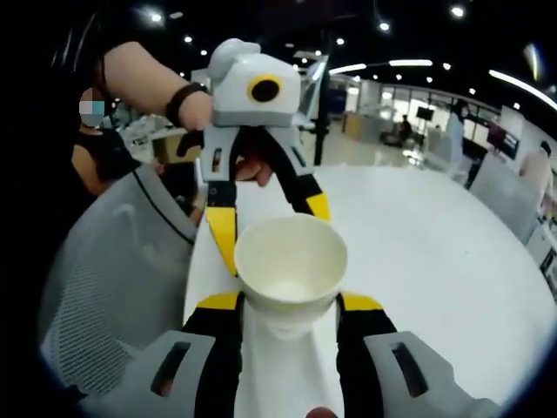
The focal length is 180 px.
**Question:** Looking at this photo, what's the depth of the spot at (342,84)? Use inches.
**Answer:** The spot at (342,84) sits about 173.2 in away.

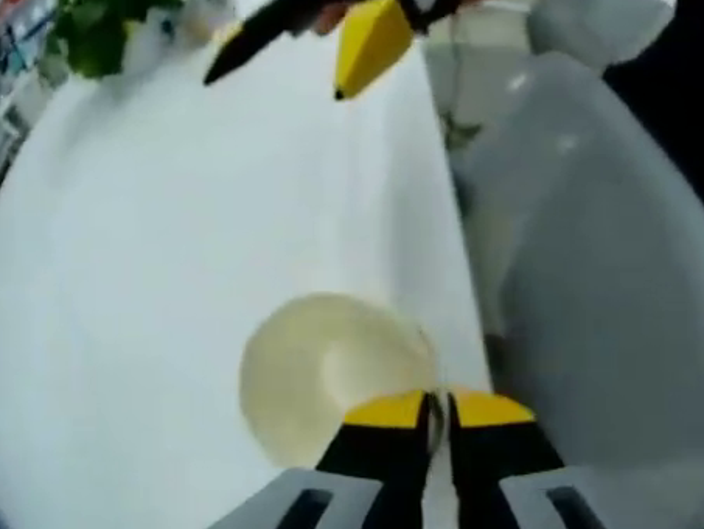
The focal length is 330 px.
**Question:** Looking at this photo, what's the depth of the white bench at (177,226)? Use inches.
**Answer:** The white bench at (177,226) sits about 12.7 in away.

